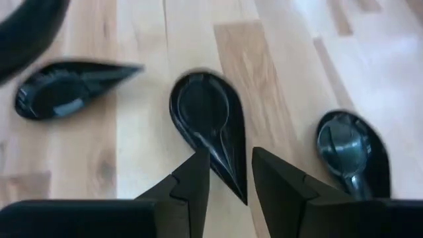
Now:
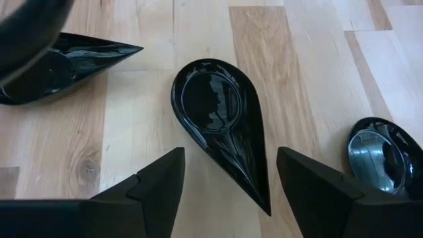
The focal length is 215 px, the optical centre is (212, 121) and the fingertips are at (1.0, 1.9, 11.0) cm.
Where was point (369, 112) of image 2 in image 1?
[335, 105]
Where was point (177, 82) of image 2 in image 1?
[173, 94]
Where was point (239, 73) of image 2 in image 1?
[224, 82]
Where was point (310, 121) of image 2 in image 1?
[286, 117]
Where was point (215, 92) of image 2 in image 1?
[205, 100]
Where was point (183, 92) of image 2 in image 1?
[178, 102]
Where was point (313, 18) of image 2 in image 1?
[286, 30]
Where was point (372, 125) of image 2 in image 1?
[336, 117]
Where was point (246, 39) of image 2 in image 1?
[230, 52]
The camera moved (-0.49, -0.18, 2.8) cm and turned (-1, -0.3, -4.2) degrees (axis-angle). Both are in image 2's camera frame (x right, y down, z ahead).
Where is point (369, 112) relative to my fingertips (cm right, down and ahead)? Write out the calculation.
Match in image 1: (335, 105)
Lens distortion: small
With the camera's turn undone = (335, 105) rotated by (1, 0.3, 4.2) degrees = (338, 110)
Parallax in x = 338 - 369 = -31 px
Pixels from centre = 338 - 212 = 126 px
Depth = (focal length * move right - pixels from centre * move ahead) / parallax = (215 * (-0.49) - 126 * 2.8) / (-31) = (-105.35 - 352.8) / (-31) = -458.15 / (-31) = 14.8 cm
Right of the camera ≈ 11.0 cm
Down from the camera ≈ -0.6 cm
Offset = (right, down, depth) - fingertips = (11.0, -0.6, 14.8) - (1.0, 1.9, 11.0) = (10.0, -2.5, 3.8) cm
Between the fingers? no
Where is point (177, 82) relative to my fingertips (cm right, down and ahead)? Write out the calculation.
Match in image 1: (173, 94)
Lens distortion: small
With the camera's turn undone = (173, 94) rotated by (1, 0.3, 4.2) degrees = (176, 87)
Parallax in y = 87 - 82 = 5 px, too small to triangulate
Depth ≈ 12.4 cm
Right of the camera = (x - centre x) * depth / focal length = (177 - 212) * 12.4 / 215 = -2.0 cm
Down from the camera = (y - centre y) * depth / focal length = (82 - 121) * 12.4 / 215 = -2.2 cm
Offset = (right, down, depth) - fingertips = (-2.0, -2.2, 12.4) - (1.0, 1.9, 11.0) = (-3.0, -4.1, 1.4) cm
Between the fingers? no
